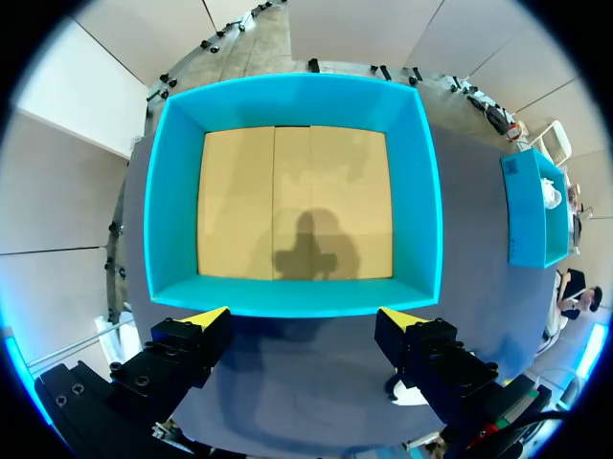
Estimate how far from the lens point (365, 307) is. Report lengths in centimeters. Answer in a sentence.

Point (365, 307) sits 20.6 cm from the camera.

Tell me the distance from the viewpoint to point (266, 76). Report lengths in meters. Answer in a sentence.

The depth of point (266, 76) is 0.206 m.

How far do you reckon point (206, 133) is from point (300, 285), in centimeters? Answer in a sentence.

Measured in 3D, the distance from point (206, 133) to point (300, 285) is 34.0 cm.

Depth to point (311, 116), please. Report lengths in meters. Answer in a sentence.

Relative to the camera, point (311, 116) sits at a depth of 0.305 m.

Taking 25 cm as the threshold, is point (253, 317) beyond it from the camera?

Yes.

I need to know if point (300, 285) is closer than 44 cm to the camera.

Yes.

